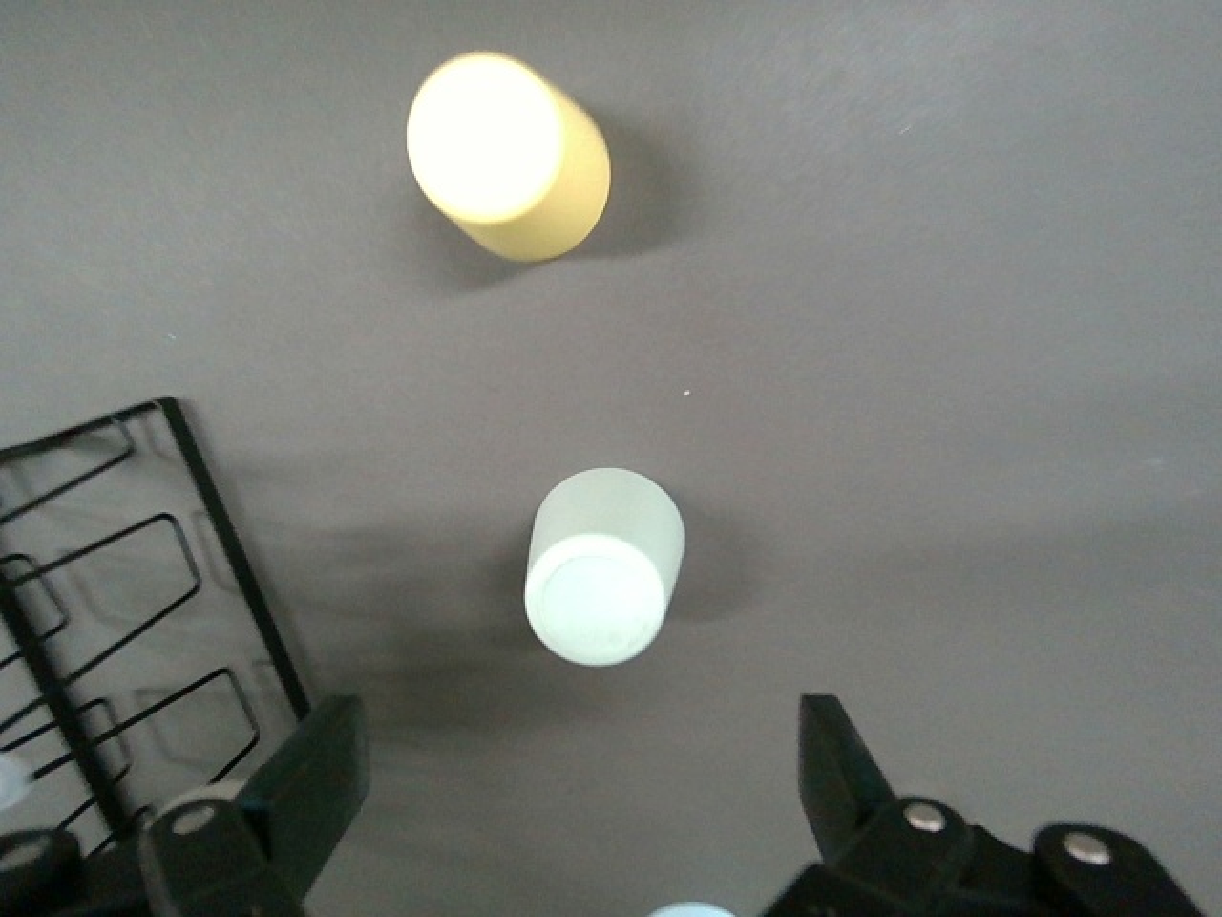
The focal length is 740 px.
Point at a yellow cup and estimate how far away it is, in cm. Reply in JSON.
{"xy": [508, 153], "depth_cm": 26.0}
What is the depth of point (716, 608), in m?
0.381
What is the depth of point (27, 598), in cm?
39.4
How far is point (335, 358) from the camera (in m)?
0.360
